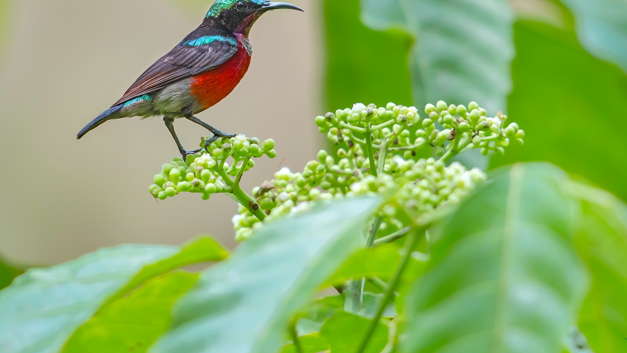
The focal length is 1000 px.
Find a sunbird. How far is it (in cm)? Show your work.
Location: (196, 68)
Endpoints: (78, 138), (284, 2)
Size in the image = √((284 − 78)² + (138 − 2)²) = 247 px
Actual size ≈ 9.5 cm
Distance = focal length × actual size ÷ size in the image = 1000 × 9.5 ÷ 247 = 38.5 cm
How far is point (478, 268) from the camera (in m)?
0.30
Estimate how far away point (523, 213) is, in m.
0.31
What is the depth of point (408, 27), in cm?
48.1
